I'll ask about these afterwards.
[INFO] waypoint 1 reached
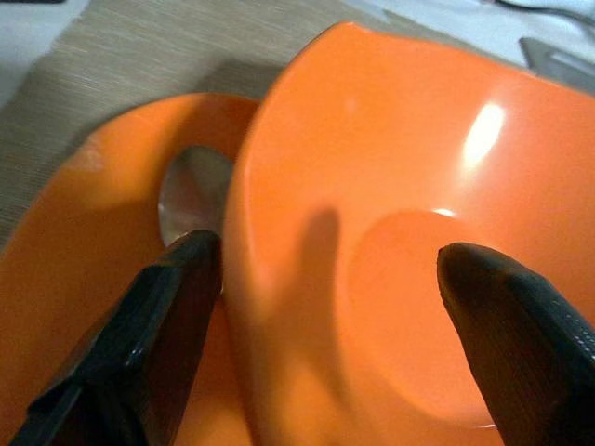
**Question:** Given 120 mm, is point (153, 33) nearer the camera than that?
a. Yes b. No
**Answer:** b. No

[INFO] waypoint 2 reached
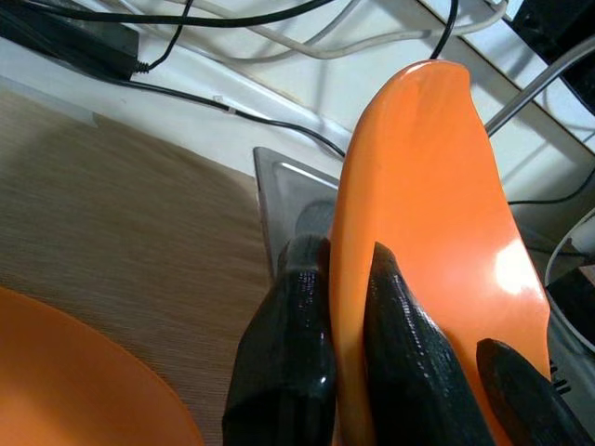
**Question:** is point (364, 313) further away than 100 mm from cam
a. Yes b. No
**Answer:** b. No

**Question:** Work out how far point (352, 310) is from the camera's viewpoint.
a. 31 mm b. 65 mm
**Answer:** b. 65 mm

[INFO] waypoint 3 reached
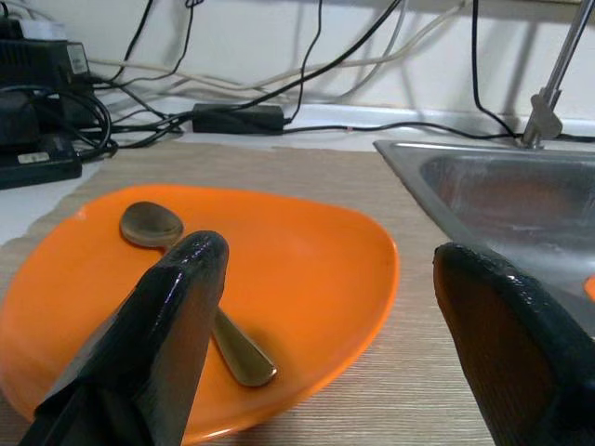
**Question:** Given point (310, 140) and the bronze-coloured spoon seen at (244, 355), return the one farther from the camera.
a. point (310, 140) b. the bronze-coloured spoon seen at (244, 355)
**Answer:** a. point (310, 140)

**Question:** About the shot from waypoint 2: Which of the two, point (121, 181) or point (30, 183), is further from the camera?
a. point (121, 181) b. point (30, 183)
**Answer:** a. point (121, 181)

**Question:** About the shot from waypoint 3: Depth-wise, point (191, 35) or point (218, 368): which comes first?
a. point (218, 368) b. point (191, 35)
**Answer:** a. point (218, 368)

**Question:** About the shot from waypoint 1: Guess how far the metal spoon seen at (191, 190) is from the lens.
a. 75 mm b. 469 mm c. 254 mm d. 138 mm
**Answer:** d. 138 mm

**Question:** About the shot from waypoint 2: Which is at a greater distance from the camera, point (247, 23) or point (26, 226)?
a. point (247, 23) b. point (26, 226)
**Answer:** a. point (247, 23)

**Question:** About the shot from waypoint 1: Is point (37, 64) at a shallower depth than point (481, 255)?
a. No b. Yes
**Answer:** a. No

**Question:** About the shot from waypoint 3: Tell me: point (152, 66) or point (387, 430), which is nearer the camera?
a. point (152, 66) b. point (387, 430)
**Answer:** b. point (387, 430)

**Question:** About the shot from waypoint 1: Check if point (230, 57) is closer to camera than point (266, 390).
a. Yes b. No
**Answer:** b. No

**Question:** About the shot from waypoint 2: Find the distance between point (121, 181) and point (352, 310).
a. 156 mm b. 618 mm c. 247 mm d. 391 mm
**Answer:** c. 247 mm

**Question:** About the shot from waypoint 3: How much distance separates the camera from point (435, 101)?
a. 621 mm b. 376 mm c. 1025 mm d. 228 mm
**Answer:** a. 621 mm

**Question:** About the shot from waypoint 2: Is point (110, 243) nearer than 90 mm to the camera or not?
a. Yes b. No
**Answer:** b. No

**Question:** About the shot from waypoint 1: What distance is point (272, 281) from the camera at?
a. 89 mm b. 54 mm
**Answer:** a. 89 mm

